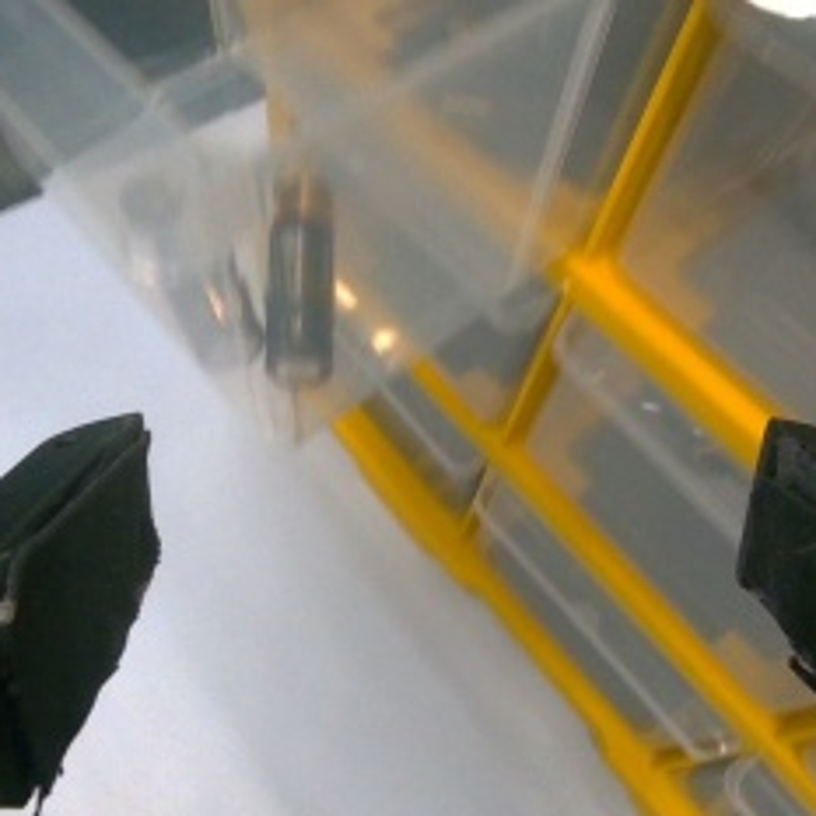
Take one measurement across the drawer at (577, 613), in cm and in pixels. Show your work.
Real span ≈ 11.0 cm
Edge pixels: (480, 505), (707, 757)
Span in the image = sqrt((707 - 480)^2 + (757 - 505)^2) = 339 px
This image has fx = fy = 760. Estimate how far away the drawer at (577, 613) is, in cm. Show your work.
Distance = focal length * real span / span in the image = 760 * 11.0 / 339 = 24.7 cm
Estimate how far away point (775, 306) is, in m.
0.15
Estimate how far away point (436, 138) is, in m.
0.11
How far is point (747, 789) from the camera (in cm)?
23.7
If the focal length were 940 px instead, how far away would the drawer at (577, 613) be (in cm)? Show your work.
Distance = focal length * real span / span in the image = 940 * 11.0 / 339 = 30.5 cm
